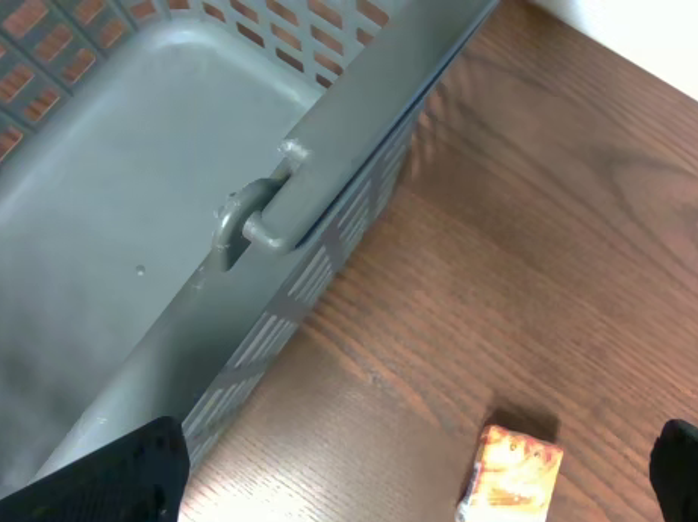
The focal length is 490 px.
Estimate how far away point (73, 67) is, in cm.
35.6
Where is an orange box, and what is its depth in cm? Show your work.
Location: (504, 506)
Edges: (473, 479), (548, 503)
Apparent span = √((548 − 473)² + (503 − 479)²) = 79 px
Physical span ≈ 5.2 cm
Distance from the camera = focal length × physical span / apparent span = 490 × 5.2 / 79 = 32.3 cm
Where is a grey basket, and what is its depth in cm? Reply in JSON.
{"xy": [127, 285], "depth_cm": 35.9}
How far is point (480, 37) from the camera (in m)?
0.424
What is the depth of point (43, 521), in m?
0.063
